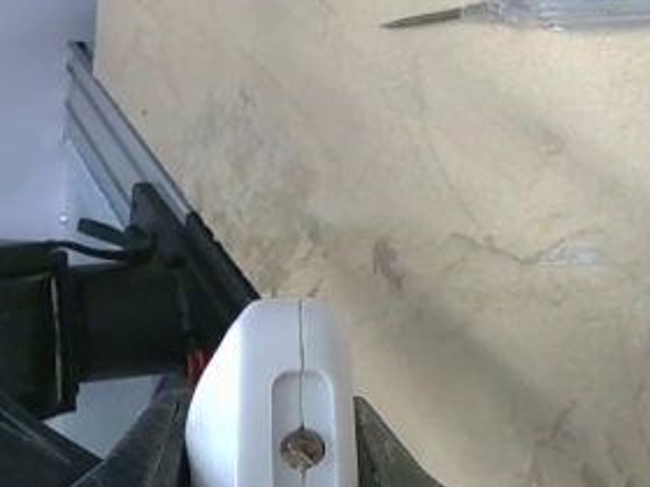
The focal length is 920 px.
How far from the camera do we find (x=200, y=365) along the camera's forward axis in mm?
472

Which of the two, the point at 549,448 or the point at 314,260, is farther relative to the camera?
the point at 314,260

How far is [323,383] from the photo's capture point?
0.11 meters

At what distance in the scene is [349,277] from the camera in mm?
356

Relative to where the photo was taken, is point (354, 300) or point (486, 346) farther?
point (354, 300)

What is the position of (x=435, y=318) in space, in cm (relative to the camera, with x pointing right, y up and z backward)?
(3.7, -2.6, -30.7)

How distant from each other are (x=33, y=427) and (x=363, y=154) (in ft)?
0.64

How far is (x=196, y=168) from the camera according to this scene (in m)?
0.49

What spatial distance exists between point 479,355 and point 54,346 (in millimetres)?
219

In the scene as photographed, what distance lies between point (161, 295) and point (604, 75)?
0.28 meters

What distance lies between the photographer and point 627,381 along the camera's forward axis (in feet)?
0.77

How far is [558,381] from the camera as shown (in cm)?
25.6

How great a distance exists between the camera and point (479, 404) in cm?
28.9

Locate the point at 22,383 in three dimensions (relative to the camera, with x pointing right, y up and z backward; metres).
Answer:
(-0.138, -0.064, -0.405)

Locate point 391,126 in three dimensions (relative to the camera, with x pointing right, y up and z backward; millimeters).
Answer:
(23, 40, -324)

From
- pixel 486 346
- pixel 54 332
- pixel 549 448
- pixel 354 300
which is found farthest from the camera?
pixel 54 332

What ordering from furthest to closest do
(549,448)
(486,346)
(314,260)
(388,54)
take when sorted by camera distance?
(314,260) → (388,54) → (486,346) → (549,448)

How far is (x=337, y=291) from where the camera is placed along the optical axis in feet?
1.19

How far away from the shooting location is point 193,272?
0.47 m

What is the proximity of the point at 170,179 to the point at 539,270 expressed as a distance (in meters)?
0.31

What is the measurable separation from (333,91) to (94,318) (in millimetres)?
171

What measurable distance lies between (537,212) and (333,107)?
0.12 metres

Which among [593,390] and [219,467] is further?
[593,390]
